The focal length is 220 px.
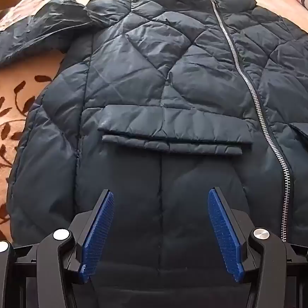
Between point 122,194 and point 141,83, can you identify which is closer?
point 122,194

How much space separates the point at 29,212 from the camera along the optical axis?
0.16m

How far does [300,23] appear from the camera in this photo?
435 millimetres

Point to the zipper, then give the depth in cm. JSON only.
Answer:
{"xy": [256, 99], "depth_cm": 23.6}

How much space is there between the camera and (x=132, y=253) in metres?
0.16

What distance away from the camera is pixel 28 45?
253 mm

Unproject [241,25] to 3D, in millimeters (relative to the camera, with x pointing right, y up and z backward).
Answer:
(168, 245, -338)

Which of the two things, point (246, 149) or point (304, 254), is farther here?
point (246, 149)

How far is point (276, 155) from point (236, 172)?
54 mm

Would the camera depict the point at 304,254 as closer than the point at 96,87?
Yes

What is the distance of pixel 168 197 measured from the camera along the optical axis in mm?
166

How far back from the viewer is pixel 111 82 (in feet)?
0.73

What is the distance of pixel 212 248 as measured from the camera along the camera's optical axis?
15.5 centimetres

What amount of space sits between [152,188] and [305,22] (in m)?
0.70

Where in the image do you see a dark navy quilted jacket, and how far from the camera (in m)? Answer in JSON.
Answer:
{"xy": [182, 85], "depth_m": 0.231}

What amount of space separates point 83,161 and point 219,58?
8.96 inches

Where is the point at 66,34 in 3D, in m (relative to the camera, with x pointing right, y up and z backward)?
(-0.131, 0.173, -0.262)

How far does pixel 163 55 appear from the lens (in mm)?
258

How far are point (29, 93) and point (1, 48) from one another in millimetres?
157
